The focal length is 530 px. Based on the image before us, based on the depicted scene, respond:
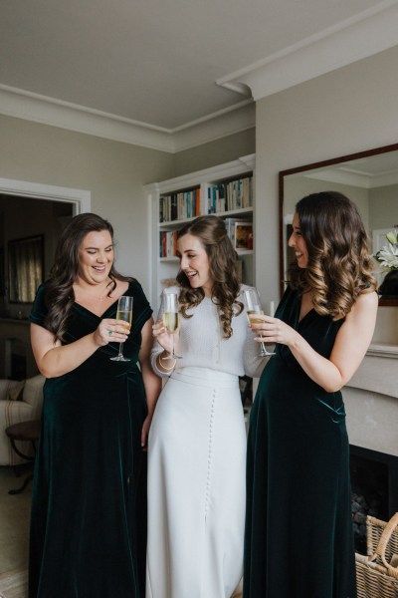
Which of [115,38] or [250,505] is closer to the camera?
[250,505]

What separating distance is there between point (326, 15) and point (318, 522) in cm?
253

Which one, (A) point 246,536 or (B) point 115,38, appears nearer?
(A) point 246,536

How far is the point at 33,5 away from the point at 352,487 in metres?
3.17

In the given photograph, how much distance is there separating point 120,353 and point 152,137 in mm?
3617

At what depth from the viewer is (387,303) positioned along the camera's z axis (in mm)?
2863

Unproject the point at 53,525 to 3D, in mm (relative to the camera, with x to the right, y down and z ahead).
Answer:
(-530, 822, 1913)

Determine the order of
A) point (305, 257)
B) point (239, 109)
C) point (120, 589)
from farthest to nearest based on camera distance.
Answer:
point (239, 109)
point (120, 589)
point (305, 257)

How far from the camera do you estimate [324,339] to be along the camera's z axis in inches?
63.4

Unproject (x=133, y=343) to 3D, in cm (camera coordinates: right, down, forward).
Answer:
(-25, 17, 201)

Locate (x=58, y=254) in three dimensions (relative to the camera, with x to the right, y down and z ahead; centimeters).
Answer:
(-52, -16, 196)

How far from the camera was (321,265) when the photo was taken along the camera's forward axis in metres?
1.58

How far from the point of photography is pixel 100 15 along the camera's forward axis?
112 inches

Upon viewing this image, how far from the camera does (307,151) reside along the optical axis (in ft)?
10.9

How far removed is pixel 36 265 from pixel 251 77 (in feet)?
13.6

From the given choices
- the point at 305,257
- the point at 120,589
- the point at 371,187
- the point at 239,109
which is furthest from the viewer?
the point at 239,109

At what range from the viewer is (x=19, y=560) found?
2.63 meters

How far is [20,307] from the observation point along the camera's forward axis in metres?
6.99

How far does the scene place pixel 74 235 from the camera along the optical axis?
1.92m

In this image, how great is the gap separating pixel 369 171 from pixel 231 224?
53.9 inches

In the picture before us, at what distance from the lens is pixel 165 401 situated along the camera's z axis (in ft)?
6.08

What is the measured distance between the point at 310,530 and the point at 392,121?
2185 mm
